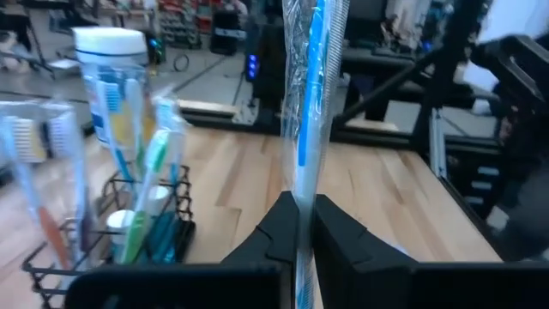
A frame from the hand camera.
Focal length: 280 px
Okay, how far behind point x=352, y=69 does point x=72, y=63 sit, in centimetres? 271.3cm
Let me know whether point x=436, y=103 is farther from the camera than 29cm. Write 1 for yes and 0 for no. 1
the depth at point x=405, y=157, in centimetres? 62.8cm
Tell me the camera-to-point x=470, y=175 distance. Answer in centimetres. 68.0cm
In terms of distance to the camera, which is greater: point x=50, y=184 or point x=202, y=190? point x=202, y=190
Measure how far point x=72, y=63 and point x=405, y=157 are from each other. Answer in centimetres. 452.0cm
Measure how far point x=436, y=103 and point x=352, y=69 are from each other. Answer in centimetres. 44.5cm
